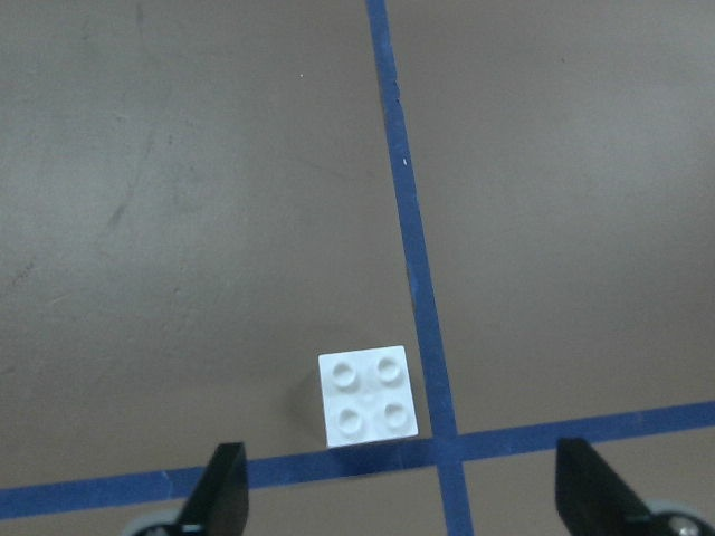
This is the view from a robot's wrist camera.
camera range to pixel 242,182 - 23.0 centimetres
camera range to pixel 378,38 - 26.6 centimetres
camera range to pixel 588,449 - 13.7 centimetres
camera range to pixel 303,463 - 19.2 centimetres
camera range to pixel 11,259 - 20.8 centimetres
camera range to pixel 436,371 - 20.9 centimetres
